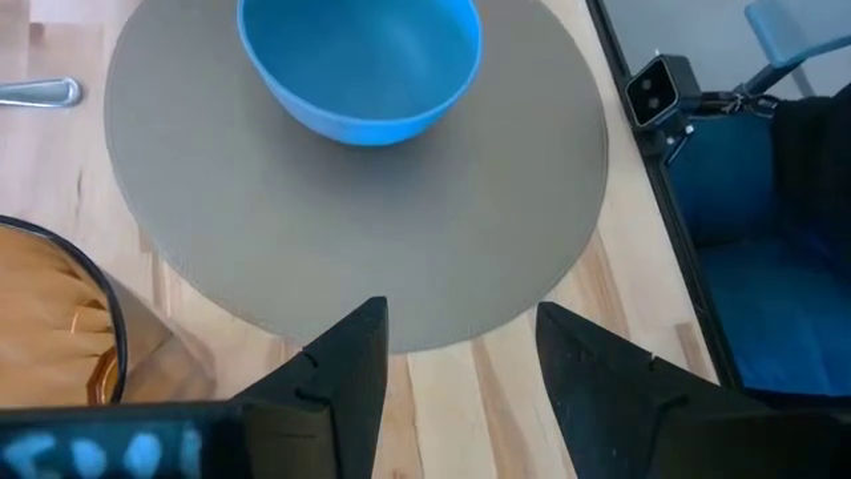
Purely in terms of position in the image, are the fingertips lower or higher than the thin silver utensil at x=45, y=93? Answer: Lower
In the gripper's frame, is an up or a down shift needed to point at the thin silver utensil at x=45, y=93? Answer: up
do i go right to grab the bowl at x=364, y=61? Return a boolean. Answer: False
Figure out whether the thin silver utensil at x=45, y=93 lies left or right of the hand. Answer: left
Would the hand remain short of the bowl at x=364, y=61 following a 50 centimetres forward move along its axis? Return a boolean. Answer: False
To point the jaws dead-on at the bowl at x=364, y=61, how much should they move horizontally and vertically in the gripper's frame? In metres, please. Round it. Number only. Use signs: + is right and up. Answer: -0.06, 0.07
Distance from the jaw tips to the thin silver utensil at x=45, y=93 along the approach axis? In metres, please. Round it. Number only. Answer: 0.20
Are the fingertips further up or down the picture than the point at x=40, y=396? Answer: Up
